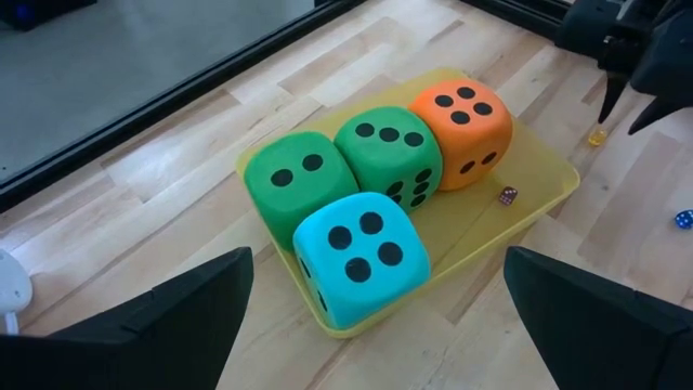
Compute the depth of the shallow yellow tray at (x=547, y=187) in camera coordinates.
From the viewpoint of this photo, the shallow yellow tray at (x=547, y=187) is 36.9 centimeters away.
The point at (x=361, y=145) and the point at (x=457, y=57): which one is nearer to the camera?
Between the point at (x=361, y=145) and the point at (x=457, y=57), the one more in the foreground is the point at (x=361, y=145).
Tell me the distance from the viewpoint to the point at (x=426, y=197).
The distance from the camera to the point at (x=426, y=197) is 33.6 centimeters.
